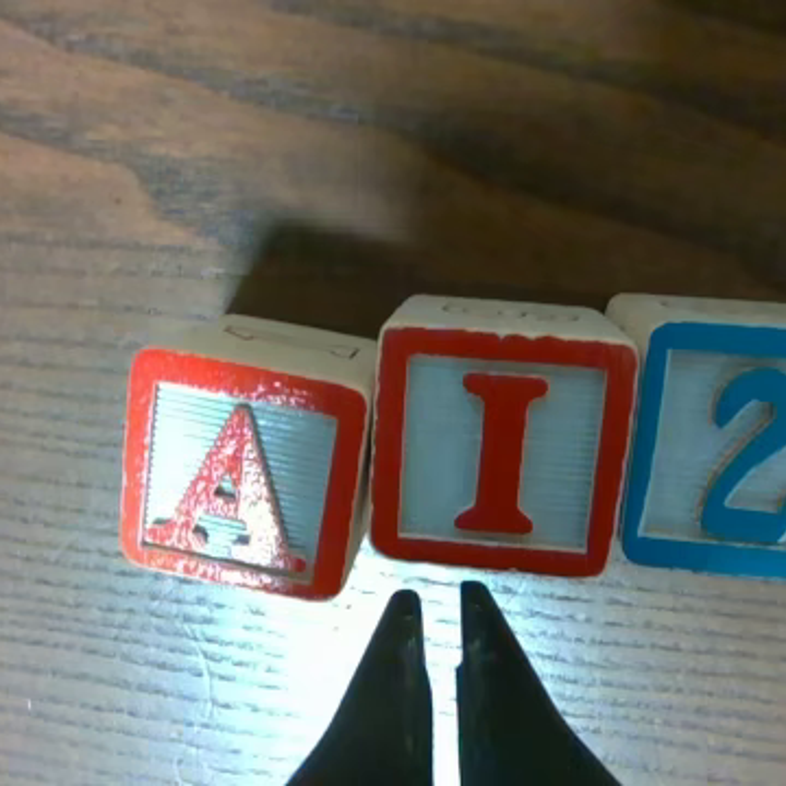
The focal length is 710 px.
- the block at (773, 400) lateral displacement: 40 millimeters right.
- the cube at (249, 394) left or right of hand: Left.
